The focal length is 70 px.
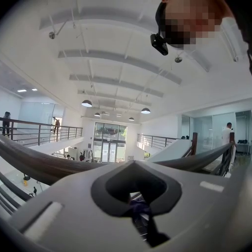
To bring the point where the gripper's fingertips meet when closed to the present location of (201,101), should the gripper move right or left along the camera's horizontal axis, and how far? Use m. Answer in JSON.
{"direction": "right", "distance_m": 2.462}

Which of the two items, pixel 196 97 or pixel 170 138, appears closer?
pixel 196 97

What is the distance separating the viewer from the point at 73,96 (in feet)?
13.023

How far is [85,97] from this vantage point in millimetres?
4917

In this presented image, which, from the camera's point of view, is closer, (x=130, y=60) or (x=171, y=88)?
(x=130, y=60)

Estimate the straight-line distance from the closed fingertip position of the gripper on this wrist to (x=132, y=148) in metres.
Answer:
7.203

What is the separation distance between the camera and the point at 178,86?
106.24 inches

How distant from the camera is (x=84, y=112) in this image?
628.8 centimetres

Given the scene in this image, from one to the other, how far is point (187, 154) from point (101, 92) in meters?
5.298

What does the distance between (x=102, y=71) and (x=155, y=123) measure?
13.690ft

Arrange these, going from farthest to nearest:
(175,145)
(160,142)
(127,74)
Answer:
(160,142), (127,74), (175,145)

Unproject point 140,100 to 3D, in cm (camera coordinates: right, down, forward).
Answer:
(96.3, -169.4, 483.3)

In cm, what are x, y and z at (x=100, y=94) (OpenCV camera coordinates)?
(-162.5, -196.2, 445.8)

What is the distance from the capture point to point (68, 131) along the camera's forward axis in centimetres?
420.8

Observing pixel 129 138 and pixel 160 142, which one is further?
pixel 129 138

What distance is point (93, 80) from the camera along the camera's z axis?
10.355ft

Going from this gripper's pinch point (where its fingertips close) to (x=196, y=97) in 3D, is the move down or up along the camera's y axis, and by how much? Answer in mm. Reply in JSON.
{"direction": "up", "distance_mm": 1099}

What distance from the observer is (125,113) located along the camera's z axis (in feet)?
22.312

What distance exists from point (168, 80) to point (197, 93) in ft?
4.490

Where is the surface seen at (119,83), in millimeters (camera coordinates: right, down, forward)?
(-357, -2076, 3369)

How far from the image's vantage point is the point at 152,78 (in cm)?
282.0

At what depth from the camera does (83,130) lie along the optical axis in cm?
634.2

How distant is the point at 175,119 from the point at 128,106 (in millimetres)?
3647

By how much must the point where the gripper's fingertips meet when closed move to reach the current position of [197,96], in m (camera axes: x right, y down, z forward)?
(2.458, -1.100, 1.719)

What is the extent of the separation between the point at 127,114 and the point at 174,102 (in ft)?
14.460

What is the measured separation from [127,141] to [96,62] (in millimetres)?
6178

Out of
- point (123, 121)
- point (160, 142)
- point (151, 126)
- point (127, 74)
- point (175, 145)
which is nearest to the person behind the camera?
point (175, 145)
